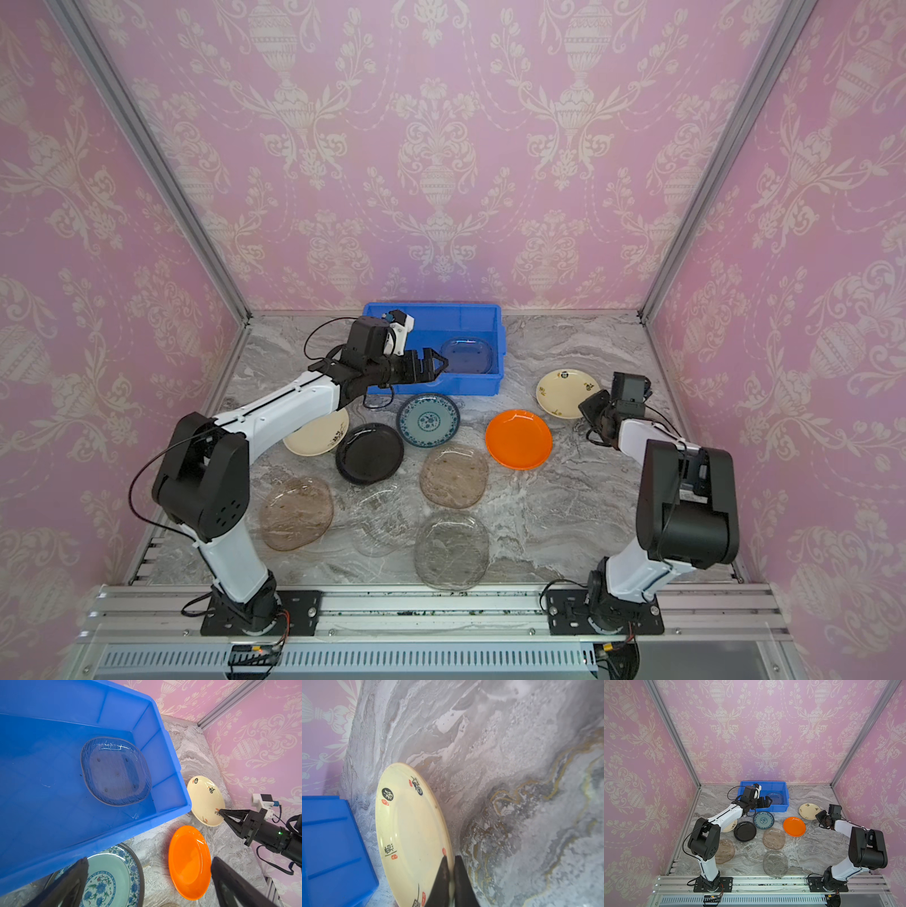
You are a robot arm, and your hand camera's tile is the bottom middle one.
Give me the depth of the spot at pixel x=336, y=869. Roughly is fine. 8 in
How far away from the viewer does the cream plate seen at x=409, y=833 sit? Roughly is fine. 6 in
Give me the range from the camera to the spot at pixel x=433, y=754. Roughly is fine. 6 in
